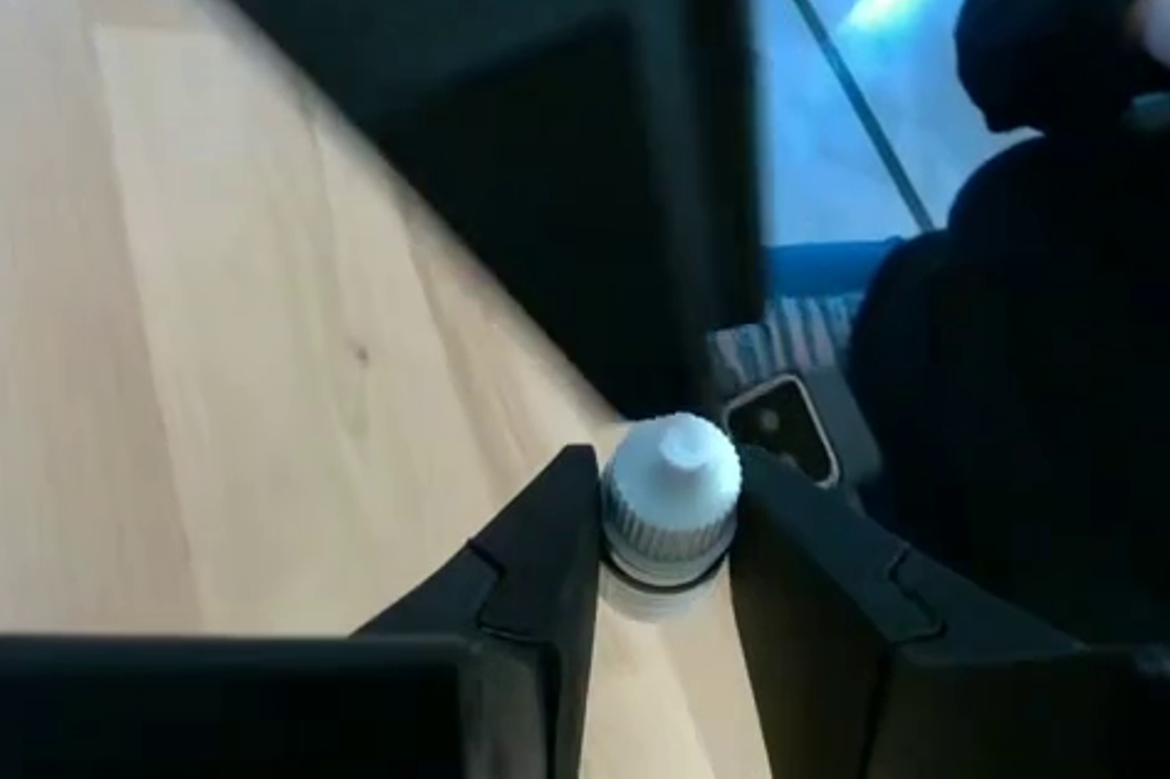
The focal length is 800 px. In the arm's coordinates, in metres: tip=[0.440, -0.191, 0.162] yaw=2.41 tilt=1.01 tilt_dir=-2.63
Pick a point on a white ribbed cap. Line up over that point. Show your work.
White ribbed cap: at (669, 490)
Where the gripper would land: (366, 683)
Gap right in the picture ≈ -0.010 m, ignoring height (the point only appears right of the landing spot because of the viewpoint)
Gap up in the picture ≈ -0.009 m, ignoring height (the point only appears above the landing spot because of the viewpoint)
Picture right, in the arm's axes = (cos(yaw), sin(yaw)) = (cos(2.41), sin(2.41)) = (-0.744, 0.668)
Picture up, in the arm's axes = (-sin(yaw), cos(yaw)) = (-0.668, -0.744)
Move = gap right × picture right + gap up × picture up = -0.010 × (-0.744, 0.668) + (-0.009) × (-0.668, -0.744) = (0.013, 0.000) m
Goal = tip + move = (0.440, -0.191) + (0.013, 0.000) = (0.453, -0.191) m
Length of the move = √(0.013² + 0.000²) = 0.013 m
Lined up to begin with (within 0.02 m)? 0.013 < 0.02, so yes
